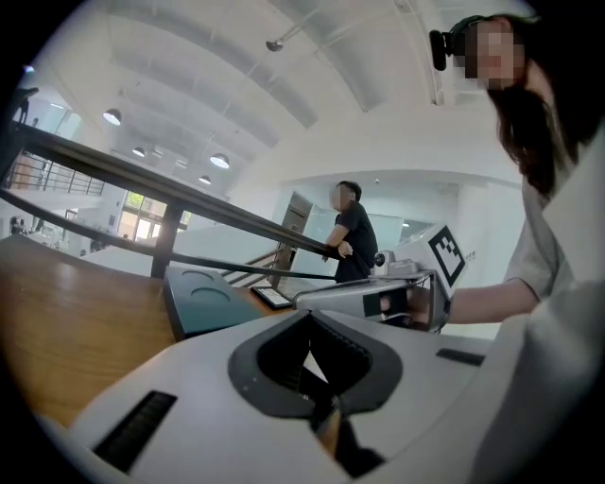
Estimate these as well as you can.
Query: How much distance separates the camera from pixel (285,155)? Measure in metres.
Result: 3.07 m.
Query: Which is farther out, pixel (404,306) or pixel (262,225)?
Result: Pixel (262,225).
Query: Out of pixel (422,151) and pixel (273,164), which is closer in?
Result: Pixel (422,151).
